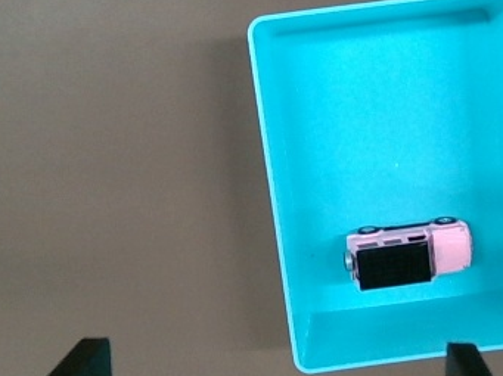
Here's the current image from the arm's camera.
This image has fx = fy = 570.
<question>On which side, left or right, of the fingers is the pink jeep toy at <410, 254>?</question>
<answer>right</answer>
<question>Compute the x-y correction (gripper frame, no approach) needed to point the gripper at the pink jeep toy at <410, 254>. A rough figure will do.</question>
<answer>right by 10 centimeters and down by 9 centimeters</answer>
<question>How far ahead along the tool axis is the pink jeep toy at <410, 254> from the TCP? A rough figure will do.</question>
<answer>38 centimeters</answer>
